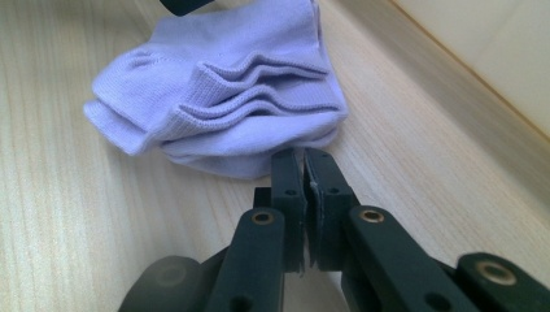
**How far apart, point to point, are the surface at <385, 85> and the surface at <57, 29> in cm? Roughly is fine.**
~19 centimetres

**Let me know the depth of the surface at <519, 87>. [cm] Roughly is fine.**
~12 centimetres

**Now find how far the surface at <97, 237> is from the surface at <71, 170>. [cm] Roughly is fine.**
~4 centimetres

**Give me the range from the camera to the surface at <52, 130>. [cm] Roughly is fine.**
~13 centimetres

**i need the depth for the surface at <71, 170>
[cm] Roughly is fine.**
~12 centimetres

